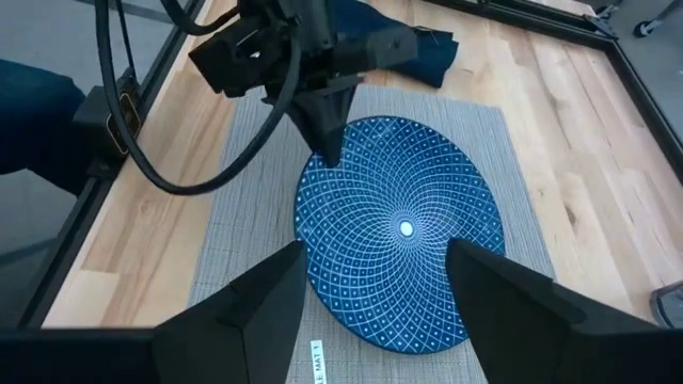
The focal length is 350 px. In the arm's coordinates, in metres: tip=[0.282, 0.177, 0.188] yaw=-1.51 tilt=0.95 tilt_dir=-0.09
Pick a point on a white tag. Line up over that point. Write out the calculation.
White tag: pixel (316, 342)
Where the gripper would land: (303, 350)
Offset right in the picture ≈ 0.009 m
Offset up in the picture ≈ 0.006 m
Picture right, in the arm's axes = (cos(yaw), sin(yaw)) = (cos(-1.51), sin(-1.51)) = (0.061, -0.998)
Picture up, in the arm's axes = (-sin(yaw), cos(yaw)) = (0.998, 0.061)
Move = offset right × picture right + offset up × picture up = 0.009 × (0.061, -0.998) + 0.006 × (0.998, 0.061) = (0.007, -0.009) m
Target = tip + move = (0.282, 0.177) + (0.007, -0.009) = (0.289, 0.168) m
Length of the move = √(0.007² + (-0.009)²) = 0.011 m
Already lined up (within 0.02 m)? 0.011 < 0.02, so yes
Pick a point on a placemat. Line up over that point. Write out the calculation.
Placemat: pixel (250, 229)
Where the gripper would land: (303, 350)
Offset right in the picture ≈ -0.057 m
Offset up in the picture ≈ 0.102 m
Picture right, in the arm's axes = (cos(yaw), sin(yaw)) = (cos(-1.51), sin(-1.51)) = (0.061, -0.998)
Picture up, in the arm's axes = (-sin(yaw), cos(yaw)) = (0.998, 0.061)
Move = offset right × picture right + offset up × picture up = -0.057 × (0.061, -0.998) + 0.102 × (0.998, 0.061) = (0.098, 0.063) m
Target = tip + move = (0.282, 0.177) + (0.098, 0.063) = (0.380, 0.240) m
Length of the move = √(0.098² + 0.063²) = 0.117 m
Already lined up (within 0.02 m)? 0.117 ≥ 0.02, so no
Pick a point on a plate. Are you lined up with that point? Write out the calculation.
Plate: pixel (385, 206)
Where the gripper would land: (303, 350)
Offset right in the picture ≈ 0.074 m
Offset up in the picture ≈ 0.138 m
Picture right, in the arm's axes = (cos(yaw), sin(yaw)) = (cos(-1.51), sin(-1.51)) = (0.061, -0.998)
Picture up, in the arm's axes = (-sin(yaw), cos(yaw)) = (0.998, 0.061)
Move = offset right × picture right + offset up × picture up = 0.074 × (0.061, -0.998) + 0.138 × (0.998, 0.061) = (0.142, -0.065) m
Target = tip + move = (0.282, 0.177) + (0.142, -0.065) = (0.424, 0.112) m
Length of the move = √(0.142² + (-0.065)²) = 0.156 m
Lined up (within 0.02 m)? 0.156 ≥ 0.02, so no
